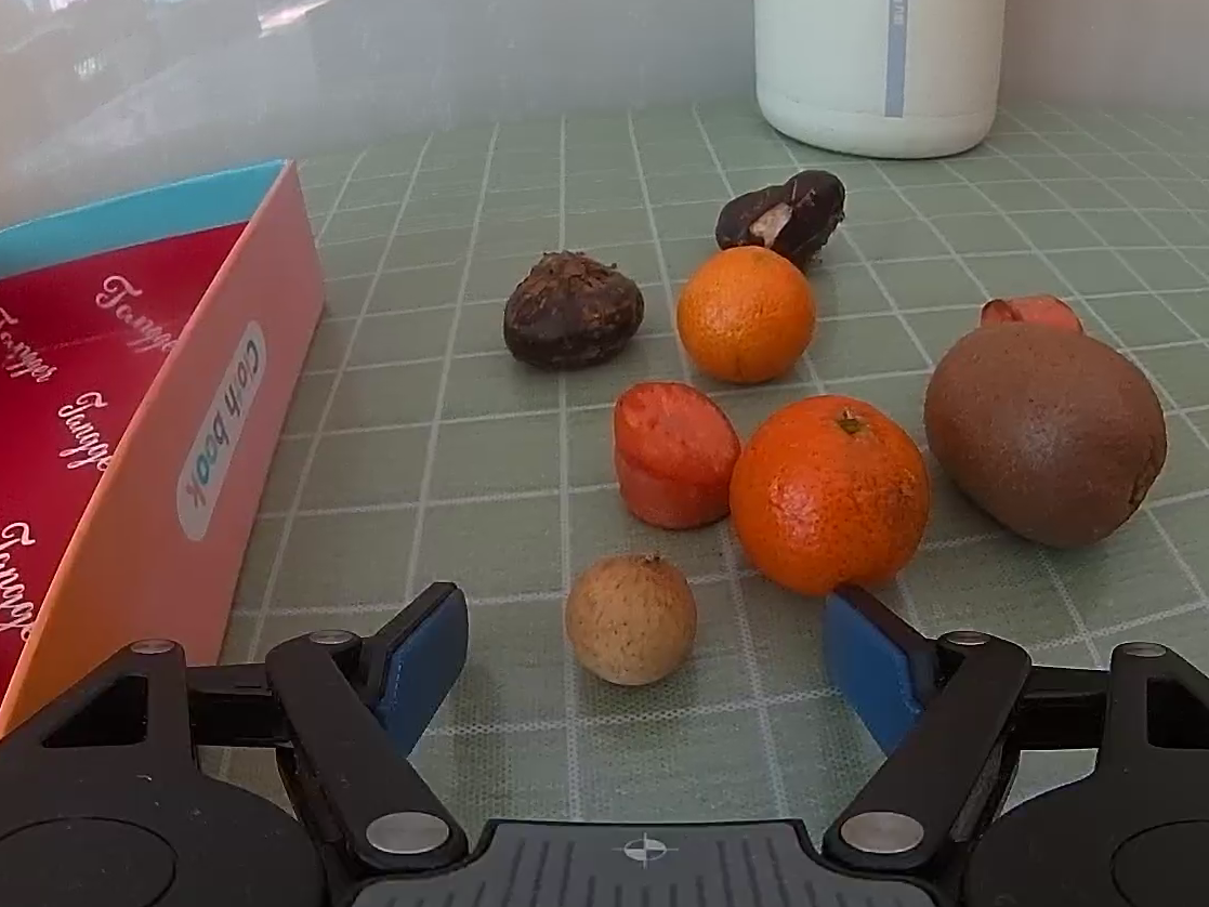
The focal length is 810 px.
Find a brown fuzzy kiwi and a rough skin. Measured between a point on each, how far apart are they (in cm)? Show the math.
Brown fuzzy kiwi: at (1045, 432), depth ≈ 15.0 cm
Rough skin: at (631, 619), depth ≈ 13.8 cm
Difference across the image ≈ 8.9 cm
Depth difference = 15.0 - 13.8 = 1.2 cm
Straight-line distance = √(difference across the image² + depth difference²) = √(8.9² + 1.2²) = 9.0 cm
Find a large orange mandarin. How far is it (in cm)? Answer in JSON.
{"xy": [827, 494], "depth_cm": 14.2}
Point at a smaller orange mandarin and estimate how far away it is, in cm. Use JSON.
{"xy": [743, 312], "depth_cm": 20.5}
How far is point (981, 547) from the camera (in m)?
0.169
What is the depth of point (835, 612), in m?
0.129
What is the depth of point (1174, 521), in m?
0.167
